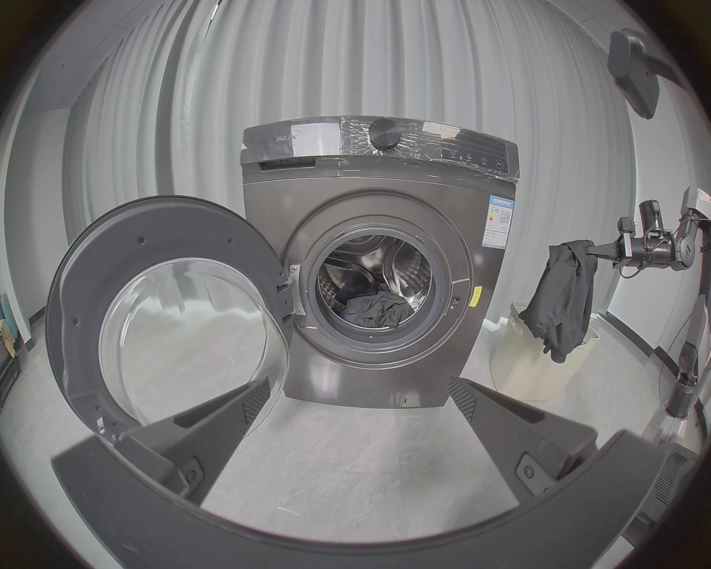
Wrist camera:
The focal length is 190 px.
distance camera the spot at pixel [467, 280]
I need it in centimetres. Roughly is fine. Roughly 41 centimeters
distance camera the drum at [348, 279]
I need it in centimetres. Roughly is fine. Roughly 79 centimeters
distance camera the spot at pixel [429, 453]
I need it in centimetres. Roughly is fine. Roughly 46 centimeters
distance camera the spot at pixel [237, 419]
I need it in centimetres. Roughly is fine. Roughly 6 centimeters
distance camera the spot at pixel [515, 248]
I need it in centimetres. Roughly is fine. Roughly 90 centimeters
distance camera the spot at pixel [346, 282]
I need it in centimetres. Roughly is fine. Roughly 80 centimeters
